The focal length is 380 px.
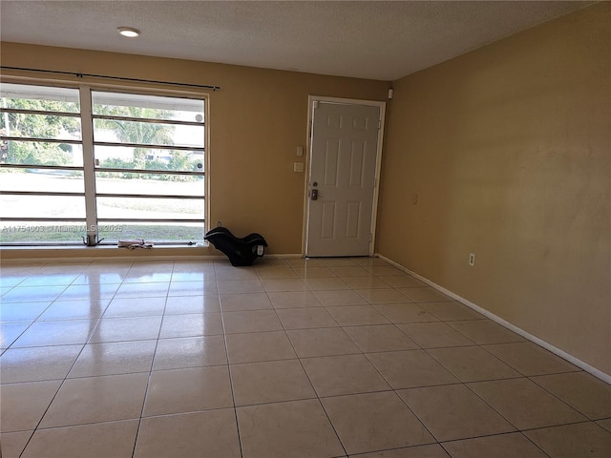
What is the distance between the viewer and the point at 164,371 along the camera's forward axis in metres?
2.25

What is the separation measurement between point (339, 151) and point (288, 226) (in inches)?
47.6

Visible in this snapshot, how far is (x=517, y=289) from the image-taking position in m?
3.06

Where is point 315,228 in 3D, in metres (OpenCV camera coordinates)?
(0.14, -0.01, 5.14)

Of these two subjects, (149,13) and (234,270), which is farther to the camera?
(234,270)

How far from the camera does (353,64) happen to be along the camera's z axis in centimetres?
428

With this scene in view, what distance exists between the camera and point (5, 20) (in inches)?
131

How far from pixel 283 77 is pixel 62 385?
3956mm

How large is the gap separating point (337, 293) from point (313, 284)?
34 cm

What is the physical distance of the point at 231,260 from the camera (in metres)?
4.64

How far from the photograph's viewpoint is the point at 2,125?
168 inches

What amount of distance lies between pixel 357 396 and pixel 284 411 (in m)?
0.43

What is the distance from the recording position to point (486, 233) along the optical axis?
3.40 meters

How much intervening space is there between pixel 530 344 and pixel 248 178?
347 centimetres

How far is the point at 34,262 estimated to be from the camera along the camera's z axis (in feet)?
14.3

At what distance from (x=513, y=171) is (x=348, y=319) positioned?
1823mm

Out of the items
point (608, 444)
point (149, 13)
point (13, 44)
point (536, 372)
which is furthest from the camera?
point (13, 44)

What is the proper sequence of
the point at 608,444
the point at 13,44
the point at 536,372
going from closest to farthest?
the point at 608,444 < the point at 536,372 < the point at 13,44

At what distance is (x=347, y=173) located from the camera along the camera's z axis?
5.10 m

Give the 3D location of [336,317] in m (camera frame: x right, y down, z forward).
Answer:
(0.26, 0.75, 3.19)

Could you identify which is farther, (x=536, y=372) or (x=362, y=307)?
(x=362, y=307)

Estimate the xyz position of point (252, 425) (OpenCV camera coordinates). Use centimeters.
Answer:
(-26, 95, 183)

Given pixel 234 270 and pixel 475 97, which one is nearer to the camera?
pixel 475 97
